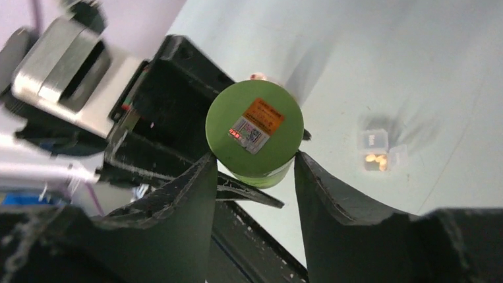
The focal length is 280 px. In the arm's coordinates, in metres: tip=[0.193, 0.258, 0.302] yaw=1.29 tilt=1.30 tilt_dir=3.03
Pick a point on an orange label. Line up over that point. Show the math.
Orange label: pixel (266, 117)
Where the gripper would land: (256, 158)
Offset right in the picture ≈ 0.015 m
Offset up in the picture ≈ 0.014 m
Picture right, in the arm's axes = (cos(yaw), sin(yaw)) = (cos(1.29), sin(1.29)) = (0.277, 0.961)
Picture up, in the arm's axes = (-sin(yaw), cos(yaw)) = (-0.961, 0.277)
Move = offset right × picture right + offset up × picture up = 0.015 × (0.277, 0.961) + 0.014 × (-0.961, 0.277) = (-0.009, 0.018) m
New position = tip + move = (0.193, 0.258) + (-0.009, 0.018) = (0.184, 0.276) m
Distance to move = √((-0.009)² + 0.018²) = 0.02012 m
Already lined up (within 0.02 m)? 0.02012 ≥ 0.02, so no
